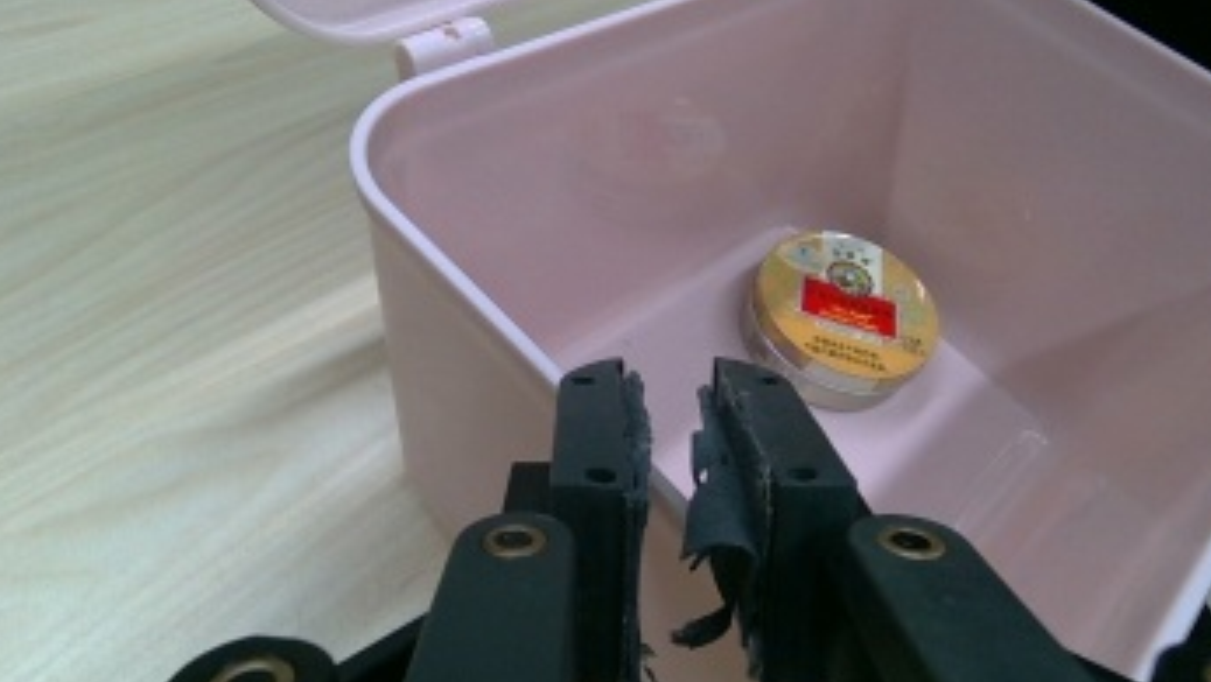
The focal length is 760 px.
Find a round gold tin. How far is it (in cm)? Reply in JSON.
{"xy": [838, 309], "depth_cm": 27.5}
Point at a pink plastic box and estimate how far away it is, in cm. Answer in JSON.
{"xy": [929, 110], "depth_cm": 26.5}
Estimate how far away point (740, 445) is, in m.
0.091
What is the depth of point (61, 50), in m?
0.324
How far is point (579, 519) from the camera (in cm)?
7.9
